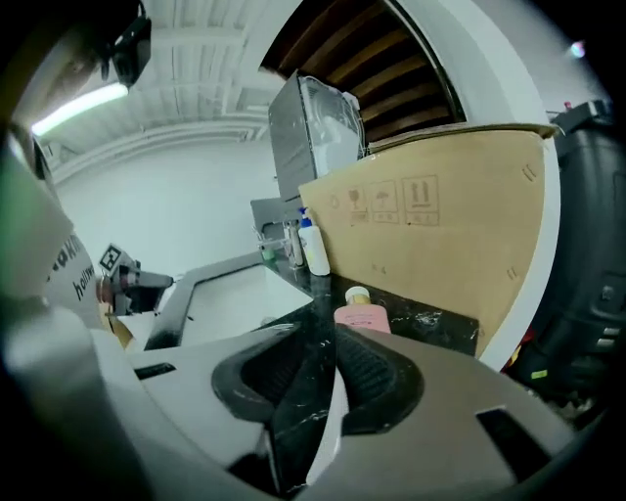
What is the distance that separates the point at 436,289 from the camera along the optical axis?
20.3 centimetres

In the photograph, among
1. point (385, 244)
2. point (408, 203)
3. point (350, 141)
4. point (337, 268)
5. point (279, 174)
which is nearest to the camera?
point (408, 203)

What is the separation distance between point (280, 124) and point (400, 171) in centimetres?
111.2

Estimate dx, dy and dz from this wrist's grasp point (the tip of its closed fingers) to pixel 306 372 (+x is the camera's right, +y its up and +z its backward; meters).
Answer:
(-0.004, -0.099, -0.047)

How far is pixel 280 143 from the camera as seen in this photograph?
92.0cm

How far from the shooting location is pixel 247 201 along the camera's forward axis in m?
2.166

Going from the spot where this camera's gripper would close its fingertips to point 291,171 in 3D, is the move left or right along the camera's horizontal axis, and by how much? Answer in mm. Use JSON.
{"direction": "left", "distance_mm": 151}

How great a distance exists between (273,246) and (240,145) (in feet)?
8.186

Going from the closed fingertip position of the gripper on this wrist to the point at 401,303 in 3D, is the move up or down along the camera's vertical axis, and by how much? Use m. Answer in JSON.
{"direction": "down", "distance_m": 0.048}

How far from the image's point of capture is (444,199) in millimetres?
147

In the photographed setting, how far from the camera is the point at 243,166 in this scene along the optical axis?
2.042 m

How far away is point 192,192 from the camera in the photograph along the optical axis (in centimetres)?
167.7

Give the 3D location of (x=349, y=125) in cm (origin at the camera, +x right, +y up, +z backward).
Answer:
(23.1, 85.4, -81.4)

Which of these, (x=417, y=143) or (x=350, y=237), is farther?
(x=350, y=237)

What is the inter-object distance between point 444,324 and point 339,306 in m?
0.189

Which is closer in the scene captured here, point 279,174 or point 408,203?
point 408,203

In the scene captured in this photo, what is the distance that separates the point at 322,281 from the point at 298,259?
0.146 m

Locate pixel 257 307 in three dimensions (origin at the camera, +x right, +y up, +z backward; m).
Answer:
(-0.152, -0.149, -0.358)

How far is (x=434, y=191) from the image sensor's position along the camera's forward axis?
6.03 inches

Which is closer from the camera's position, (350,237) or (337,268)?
(350,237)

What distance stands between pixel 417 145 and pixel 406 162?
0.028 meters

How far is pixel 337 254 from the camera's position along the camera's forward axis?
0.392 metres

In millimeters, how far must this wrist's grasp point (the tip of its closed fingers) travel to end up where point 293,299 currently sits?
263

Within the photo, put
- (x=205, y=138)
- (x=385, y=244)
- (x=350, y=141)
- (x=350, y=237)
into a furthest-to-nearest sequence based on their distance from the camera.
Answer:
(x=205, y=138) > (x=350, y=141) > (x=350, y=237) > (x=385, y=244)

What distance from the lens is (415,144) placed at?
144 mm

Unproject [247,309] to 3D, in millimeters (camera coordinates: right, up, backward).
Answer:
(-178, -154, -352)

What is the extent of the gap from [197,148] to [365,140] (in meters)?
2.349
